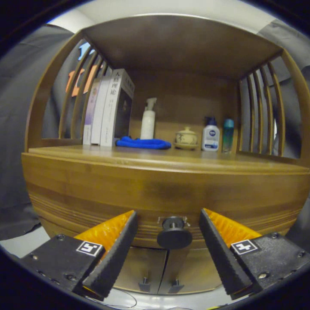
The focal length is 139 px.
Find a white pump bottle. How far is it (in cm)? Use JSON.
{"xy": [148, 121], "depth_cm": 52.4}
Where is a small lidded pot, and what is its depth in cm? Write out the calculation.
Pixel: (186, 138)
Edges: (175, 136), (197, 138)
Size in pixels = √((197 - 175)² + (138 - 136)²) = 22 px
True size ≈ 8.6 cm
Distance = focal length × true size / size in pixels = 139 × 8.6 / 22 = 54.3 cm
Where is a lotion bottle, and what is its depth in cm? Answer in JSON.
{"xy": [211, 136], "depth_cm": 55.4}
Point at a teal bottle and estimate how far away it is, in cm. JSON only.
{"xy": [228, 134], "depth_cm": 56.4}
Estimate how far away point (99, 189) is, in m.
0.151
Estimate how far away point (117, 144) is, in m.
0.438
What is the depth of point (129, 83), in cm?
46.7
